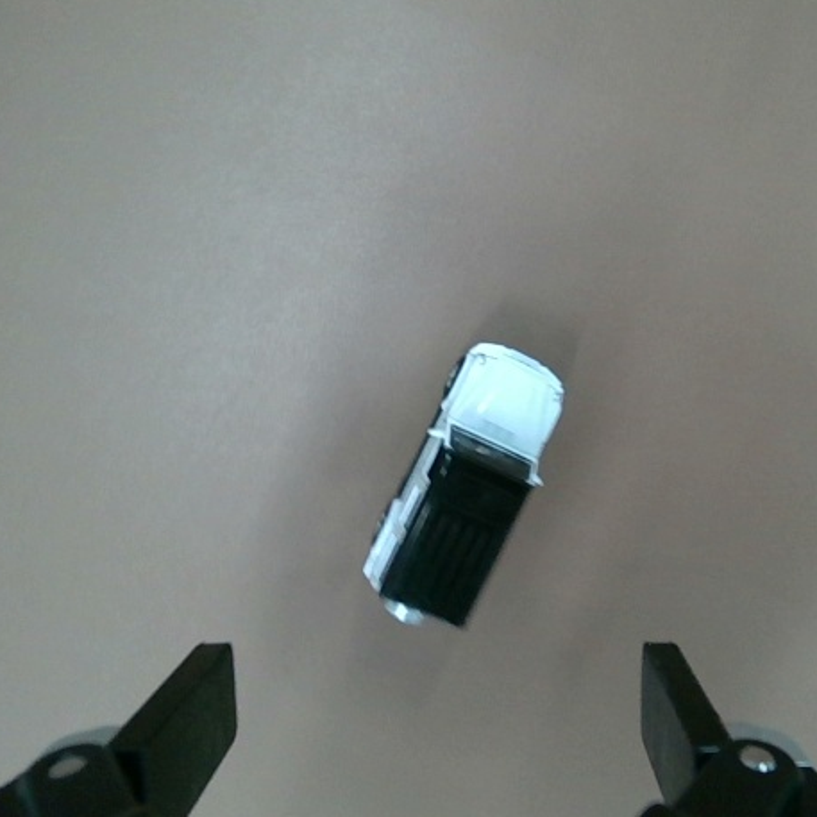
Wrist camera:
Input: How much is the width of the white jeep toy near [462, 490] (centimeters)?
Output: 5.3 centimeters
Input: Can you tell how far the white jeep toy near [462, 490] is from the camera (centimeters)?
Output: 29.8 centimeters
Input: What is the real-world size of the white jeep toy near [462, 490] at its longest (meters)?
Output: 0.133 meters
